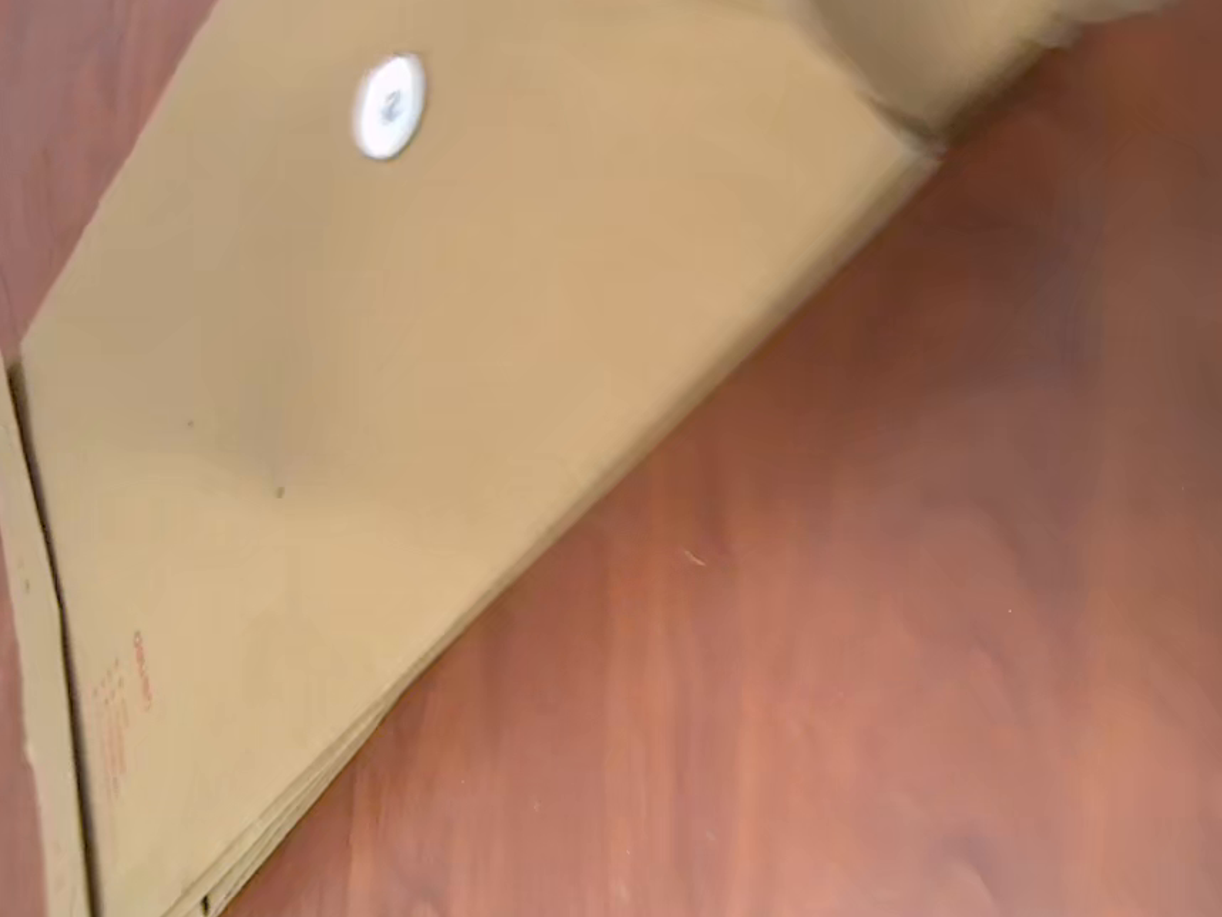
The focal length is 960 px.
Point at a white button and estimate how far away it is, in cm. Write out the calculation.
Pixel: (396, 86)
Opposite edges: (385, 160), (392, 57)
Apparent size = √((392 − 385)² + (160 − 57)²) = 103 px
Real size ≈ 2.5 cm
Distance from the camera = focal length × real size ÷ apparent size = 960 × 2.5 ÷ 103 = 23.3 cm
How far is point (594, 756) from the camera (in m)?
0.22
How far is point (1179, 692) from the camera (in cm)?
16.0
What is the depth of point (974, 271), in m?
0.19
